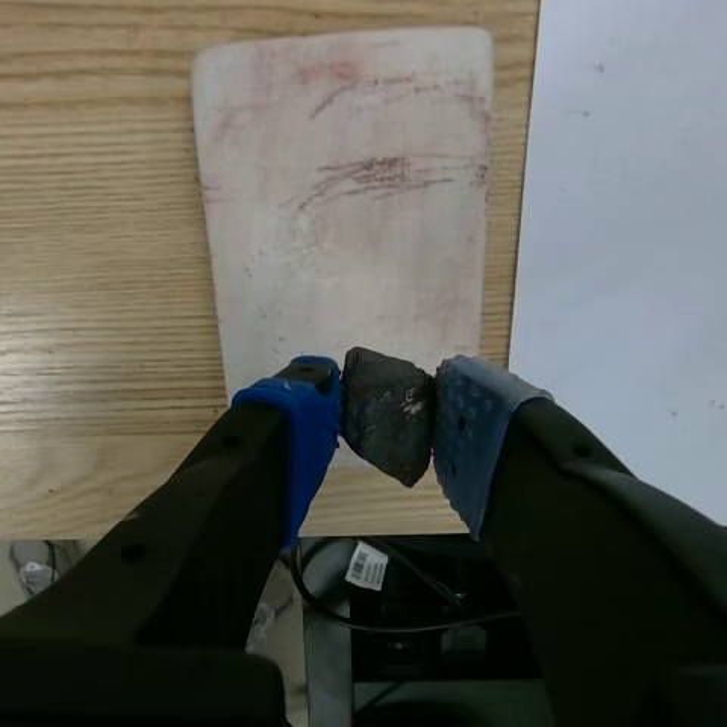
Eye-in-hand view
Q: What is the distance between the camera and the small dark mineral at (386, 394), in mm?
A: The camera is separated from the small dark mineral at (386, 394) by 140 millimetres.
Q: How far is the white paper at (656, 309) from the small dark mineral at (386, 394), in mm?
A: The direct distance between the white paper at (656, 309) and the small dark mineral at (386, 394) works out to 74 millimetres.
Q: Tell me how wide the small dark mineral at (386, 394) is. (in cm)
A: The physical width of the small dark mineral at (386, 394) comes out to 2.2 centimetres.
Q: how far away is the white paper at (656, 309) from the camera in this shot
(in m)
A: The depth of the white paper at (656, 309) is 0.151 metres.
